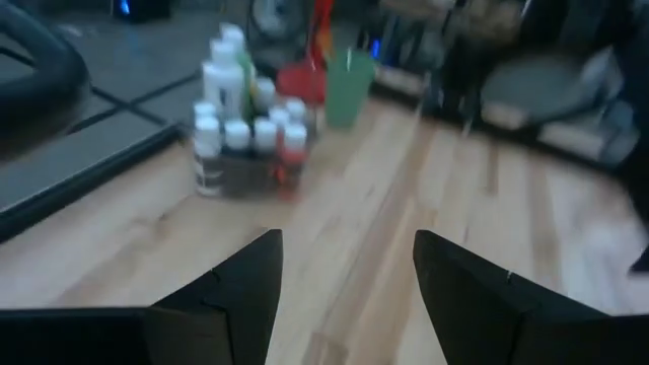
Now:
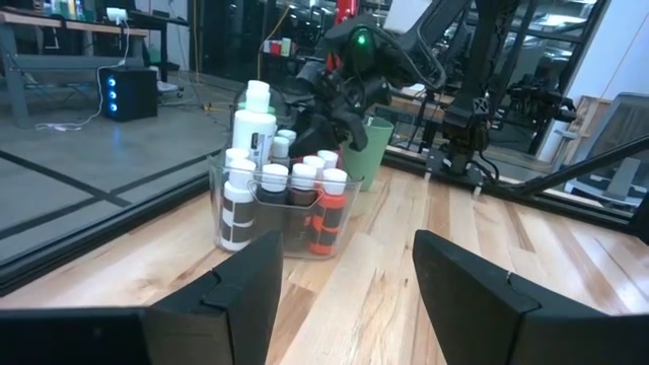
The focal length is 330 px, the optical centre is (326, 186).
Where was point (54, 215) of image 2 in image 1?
[82, 125]
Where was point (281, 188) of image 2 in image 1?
[244, 146]
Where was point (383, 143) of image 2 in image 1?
[365, 84]
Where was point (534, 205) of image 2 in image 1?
[524, 142]
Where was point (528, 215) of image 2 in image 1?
[510, 155]
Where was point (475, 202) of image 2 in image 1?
[459, 142]
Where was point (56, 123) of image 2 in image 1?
[69, 23]
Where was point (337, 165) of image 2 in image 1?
[302, 120]
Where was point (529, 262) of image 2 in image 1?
[487, 209]
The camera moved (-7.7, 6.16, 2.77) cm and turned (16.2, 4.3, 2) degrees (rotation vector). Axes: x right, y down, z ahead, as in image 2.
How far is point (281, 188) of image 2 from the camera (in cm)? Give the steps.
Match in image 1: (244, 146)
Lens distortion: small
With the camera's turn undone = (244, 146) rotated by (-16.2, -4.3, -2) degrees = (217, 244)
Parallax in x = 217 - 281 = -64 px
Pixels from centre = 217 - 326 = -109 px
Depth = (focal length * move right - pixels from centre * move ahead) / parallax = (330 * (-7.7) - (-109) * 2.77) / (-64) = (-2541 - (-301.93)) / (-64) = -2239.07 / (-64) = 35.0 cm
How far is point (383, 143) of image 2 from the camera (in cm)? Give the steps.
Match in image 1: (365, 84)
Lens distortion: small
With the camera's turn undone = (365, 84) rotated by (-16.2, -4.3, -2) degrees = (337, 180)
Parallax in x = 337 - 383 = -46 px
Pixels from centre = 337 - 326 = 11 px
Depth = (focal length * move right - pixels from centre * move ahead) / parallax = (330 * (-7.7) - 11 * 2.77) / (-46) = (-2541 - 30.47) / (-46) = -2571.47 / (-46) = 55.9 cm
